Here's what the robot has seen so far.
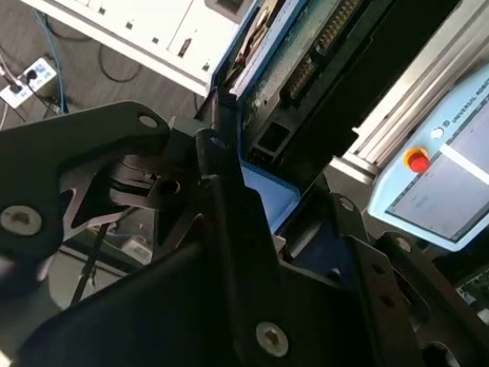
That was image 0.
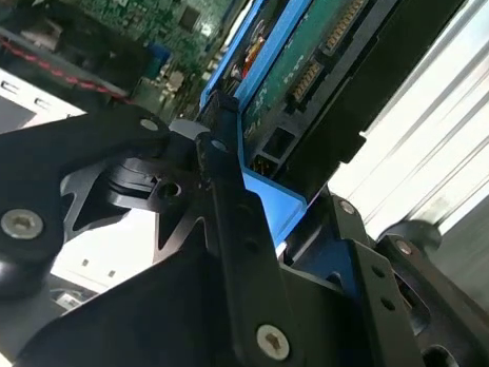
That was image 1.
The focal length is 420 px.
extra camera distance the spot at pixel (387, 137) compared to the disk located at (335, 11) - 0.36 m
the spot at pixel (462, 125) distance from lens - 0.46 m
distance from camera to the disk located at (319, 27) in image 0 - 0.12 m
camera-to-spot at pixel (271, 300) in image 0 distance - 0.07 m
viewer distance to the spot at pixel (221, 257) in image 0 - 0.08 m
